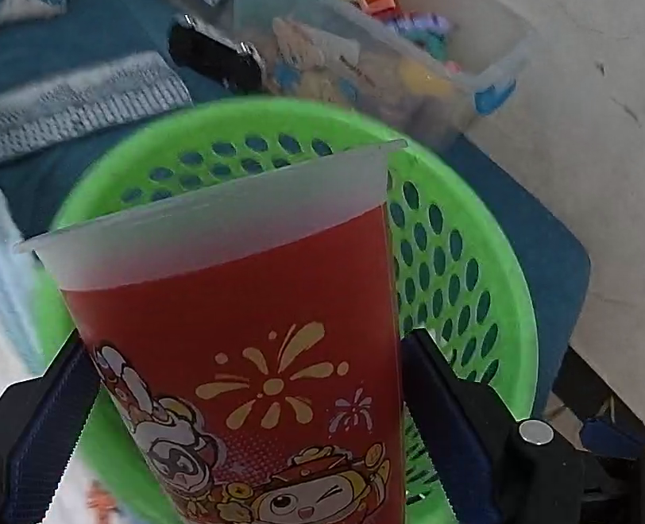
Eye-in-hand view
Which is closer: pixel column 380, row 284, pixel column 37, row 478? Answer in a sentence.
Looking at pixel column 380, row 284 and pixel column 37, row 478, the camera sits closer to pixel column 37, row 478.
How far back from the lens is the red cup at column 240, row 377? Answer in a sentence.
In this image, the depth of the red cup at column 240, row 377 is roughly 8.0 centimetres.
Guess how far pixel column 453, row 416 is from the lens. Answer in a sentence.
From the viewpoint of this photo, pixel column 453, row 416 is 9.0 centimetres away.
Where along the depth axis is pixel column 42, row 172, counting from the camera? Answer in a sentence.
From the viewpoint of this photo, pixel column 42, row 172 is 59.1 centimetres away.
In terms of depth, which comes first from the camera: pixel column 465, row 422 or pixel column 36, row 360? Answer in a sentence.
Depth-wise, of pixel column 465, row 422 and pixel column 36, row 360, the nearer is pixel column 465, row 422.
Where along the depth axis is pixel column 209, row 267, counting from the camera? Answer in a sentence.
The camera sees pixel column 209, row 267 at a depth of 7.2 centimetres.
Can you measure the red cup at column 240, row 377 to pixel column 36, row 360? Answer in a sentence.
Measured point to point, the red cup at column 240, row 377 and pixel column 36, row 360 are 15.9 centimetres apart.
